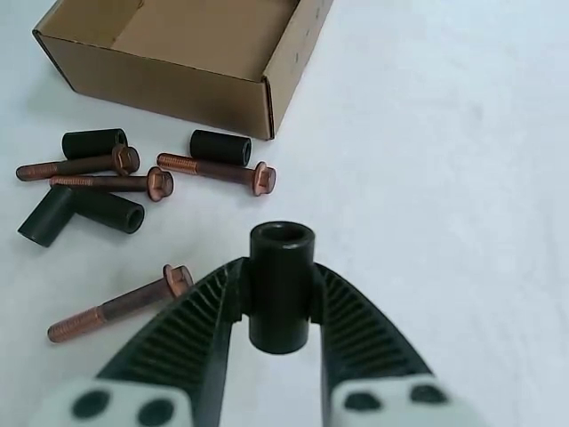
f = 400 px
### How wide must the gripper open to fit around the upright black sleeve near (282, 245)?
20 mm

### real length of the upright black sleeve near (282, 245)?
46 mm

